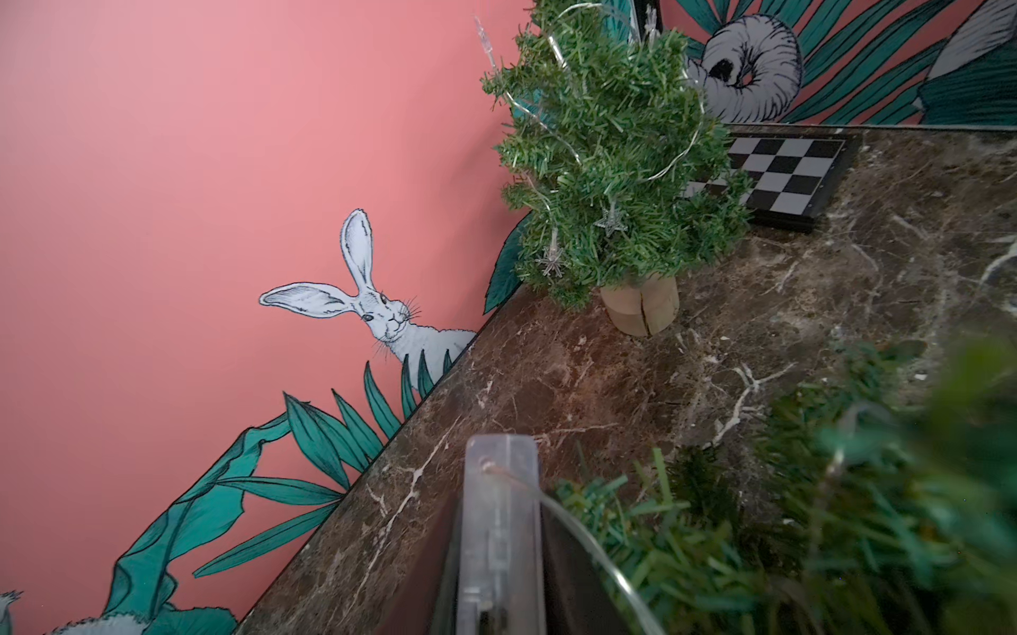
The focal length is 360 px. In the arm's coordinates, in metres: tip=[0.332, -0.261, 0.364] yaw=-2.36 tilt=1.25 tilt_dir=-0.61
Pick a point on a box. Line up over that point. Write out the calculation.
Box: at (498, 527)
Spot straight below the gripper: (500, 509)
Error right in the picture ≈ 0.008 m
Error up in the picture ≈ -0.008 m
Picture right, in the arm's axes = (cos(yaw), sin(yaw)) = (cos(-2.36), sin(-2.36)) = (-0.710, -0.704)
Picture up, in the arm's axes = (-sin(yaw), cos(yaw)) = (0.704, -0.710)
Move = error right * picture right + error up * picture up = 0.008 * (-0.710, -0.704) + (-0.008) * (0.704, -0.710) = (-0.011, 0.000) m
Target = tip + move = (0.332, -0.261) + (-0.011, 0.000) = (0.321, -0.261) m
Length of the move = sqrt((-0.011)^2 + 0.000^2) = 0.011 m
Lined up to begin with (within 0.02 m)? 0.011 < 0.02, so yes
